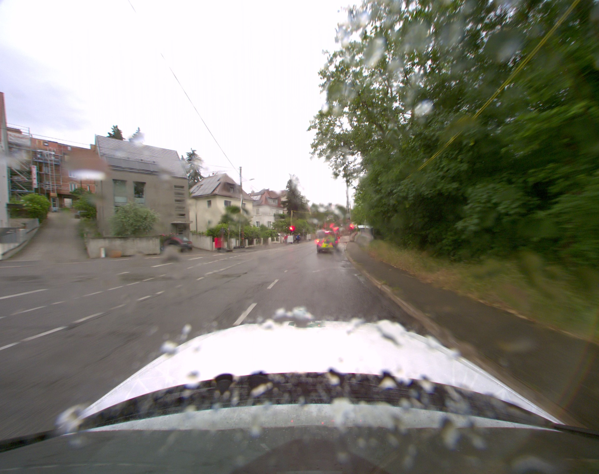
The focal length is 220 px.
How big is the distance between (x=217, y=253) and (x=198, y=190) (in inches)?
923

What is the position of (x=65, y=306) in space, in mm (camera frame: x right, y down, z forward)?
(-5500, 1608, 5187)

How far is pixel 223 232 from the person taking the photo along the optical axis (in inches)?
805

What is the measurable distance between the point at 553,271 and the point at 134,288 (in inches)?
408

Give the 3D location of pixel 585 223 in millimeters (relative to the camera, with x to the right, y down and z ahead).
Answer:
(4732, -199, 3762)

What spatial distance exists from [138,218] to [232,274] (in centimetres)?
1590

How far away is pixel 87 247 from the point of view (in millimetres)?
18361

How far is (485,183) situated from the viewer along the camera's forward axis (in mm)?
6352

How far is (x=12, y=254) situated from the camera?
14689 mm

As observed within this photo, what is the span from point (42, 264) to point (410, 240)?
19757mm

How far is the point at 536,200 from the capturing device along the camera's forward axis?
630 centimetres

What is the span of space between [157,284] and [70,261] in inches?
434

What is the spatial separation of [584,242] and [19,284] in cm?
1480

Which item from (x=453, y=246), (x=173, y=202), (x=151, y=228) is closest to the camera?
(x=453, y=246)

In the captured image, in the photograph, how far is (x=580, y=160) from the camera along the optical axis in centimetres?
423

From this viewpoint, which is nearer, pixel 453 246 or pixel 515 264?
pixel 515 264

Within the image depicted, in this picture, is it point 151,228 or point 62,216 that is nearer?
point 151,228

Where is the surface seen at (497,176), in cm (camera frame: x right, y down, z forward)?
(552, -165, 639)

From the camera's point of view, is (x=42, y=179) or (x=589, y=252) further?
(x=42, y=179)

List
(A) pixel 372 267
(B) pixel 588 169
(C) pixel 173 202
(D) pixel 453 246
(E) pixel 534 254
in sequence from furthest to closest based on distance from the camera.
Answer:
(C) pixel 173 202 > (A) pixel 372 267 > (D) pixel 453 246 > (E) pixel 534 254 > (B) pixel 588 169

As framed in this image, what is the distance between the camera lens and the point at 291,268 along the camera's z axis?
10637 mm

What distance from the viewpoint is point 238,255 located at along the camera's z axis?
1754cm

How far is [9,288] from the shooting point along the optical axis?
7.06 m
